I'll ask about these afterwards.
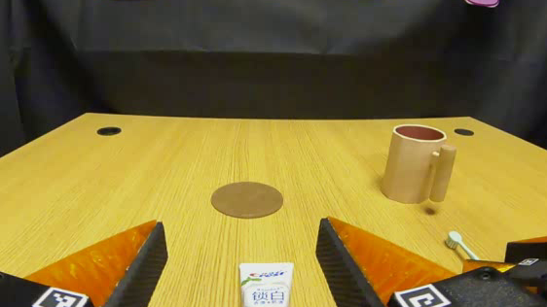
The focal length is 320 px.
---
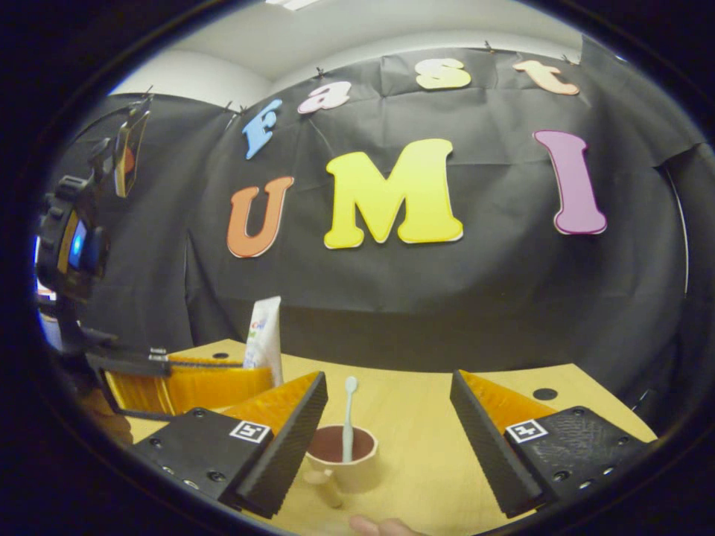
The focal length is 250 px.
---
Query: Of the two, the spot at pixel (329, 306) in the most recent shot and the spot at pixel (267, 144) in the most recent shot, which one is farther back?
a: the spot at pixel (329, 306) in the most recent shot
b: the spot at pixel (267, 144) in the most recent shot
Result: b
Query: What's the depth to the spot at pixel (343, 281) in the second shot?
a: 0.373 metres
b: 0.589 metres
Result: b
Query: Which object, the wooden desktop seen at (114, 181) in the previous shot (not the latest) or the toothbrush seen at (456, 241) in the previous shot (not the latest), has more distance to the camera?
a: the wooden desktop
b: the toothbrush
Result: a
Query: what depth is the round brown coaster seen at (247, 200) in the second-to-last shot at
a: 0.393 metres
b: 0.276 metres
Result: a
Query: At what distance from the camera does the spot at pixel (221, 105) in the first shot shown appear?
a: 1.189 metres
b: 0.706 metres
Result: b
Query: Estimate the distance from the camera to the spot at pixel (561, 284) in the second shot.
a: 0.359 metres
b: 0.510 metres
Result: a
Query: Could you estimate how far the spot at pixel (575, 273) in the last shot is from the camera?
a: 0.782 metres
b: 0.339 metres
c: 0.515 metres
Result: b
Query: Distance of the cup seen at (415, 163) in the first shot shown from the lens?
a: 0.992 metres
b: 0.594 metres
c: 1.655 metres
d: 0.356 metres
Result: d
